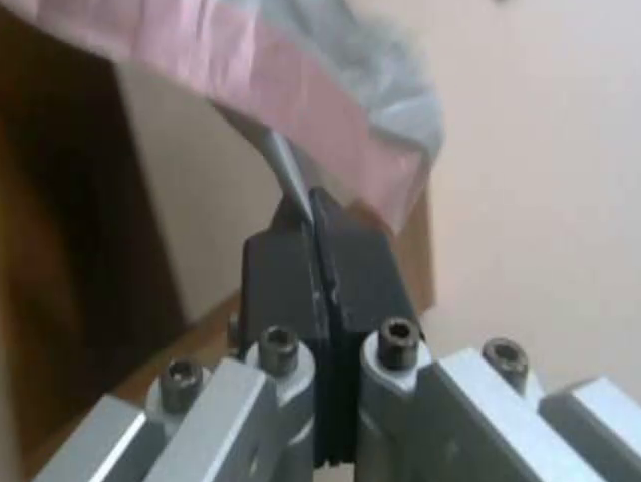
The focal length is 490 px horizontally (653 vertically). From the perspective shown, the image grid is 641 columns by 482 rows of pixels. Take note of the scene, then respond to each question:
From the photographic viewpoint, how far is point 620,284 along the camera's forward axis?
571mm

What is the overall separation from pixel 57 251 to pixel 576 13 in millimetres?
691

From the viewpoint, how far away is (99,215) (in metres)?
0.697

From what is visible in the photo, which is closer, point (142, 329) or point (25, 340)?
point (25, 340)

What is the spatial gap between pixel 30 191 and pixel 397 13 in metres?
0.522

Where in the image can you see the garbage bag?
(183, 41)

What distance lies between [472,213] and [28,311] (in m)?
0.517

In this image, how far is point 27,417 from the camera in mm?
433

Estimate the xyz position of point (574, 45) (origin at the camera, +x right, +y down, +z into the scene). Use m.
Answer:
(0.316, -0.184, 0.639)

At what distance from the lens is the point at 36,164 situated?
585mm

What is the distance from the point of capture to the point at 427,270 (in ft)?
1.531

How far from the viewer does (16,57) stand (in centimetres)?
54.7

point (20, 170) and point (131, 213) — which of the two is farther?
point (131, 213)

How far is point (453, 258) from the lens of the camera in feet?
2.013

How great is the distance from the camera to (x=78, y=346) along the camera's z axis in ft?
1.781

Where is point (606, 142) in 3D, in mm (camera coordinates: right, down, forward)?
(333, -88, 607)

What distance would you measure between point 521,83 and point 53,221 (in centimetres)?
60.7
